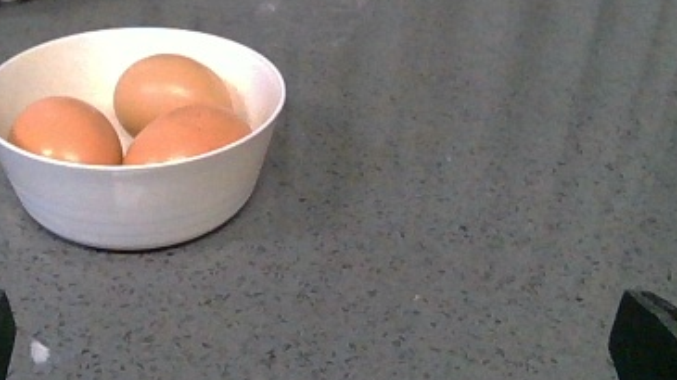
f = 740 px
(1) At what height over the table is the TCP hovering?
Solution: The drop is 4.2in.
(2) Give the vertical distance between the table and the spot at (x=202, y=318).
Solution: It's 0.0in up.
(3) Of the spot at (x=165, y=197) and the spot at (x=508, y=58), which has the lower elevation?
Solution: It's the spot at (x=508, y=58).
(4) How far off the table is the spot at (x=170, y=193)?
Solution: It's 1.4in up.
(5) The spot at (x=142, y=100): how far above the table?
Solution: It's 1.4in up.
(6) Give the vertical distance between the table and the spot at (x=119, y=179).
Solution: It's 1.7in up.
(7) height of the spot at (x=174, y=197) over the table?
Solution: It's 1.2in up.
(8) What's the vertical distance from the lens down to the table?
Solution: It's 7.0in up.
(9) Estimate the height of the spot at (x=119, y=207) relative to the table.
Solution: Its height is 1.2in.
